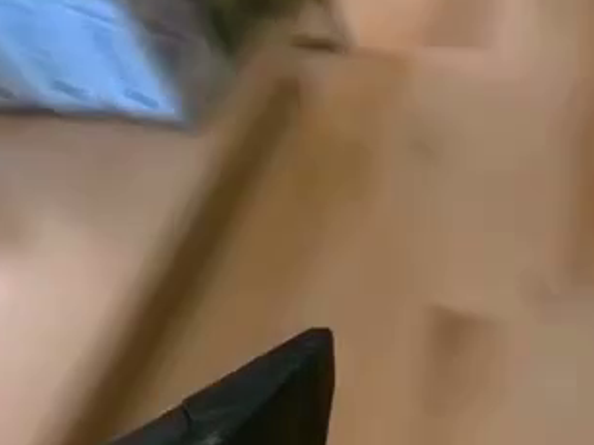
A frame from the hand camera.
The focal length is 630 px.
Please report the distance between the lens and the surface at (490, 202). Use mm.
That's 294mm.
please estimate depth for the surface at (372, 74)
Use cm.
It's roughly 37.9cm from the lens.
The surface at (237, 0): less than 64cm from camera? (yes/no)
Yes.
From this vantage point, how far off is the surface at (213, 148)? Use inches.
Somewhere near 12.0in.
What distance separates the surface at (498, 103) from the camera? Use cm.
It's roughly 33.5cm from the lens.
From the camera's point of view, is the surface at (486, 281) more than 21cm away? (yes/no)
Yes.
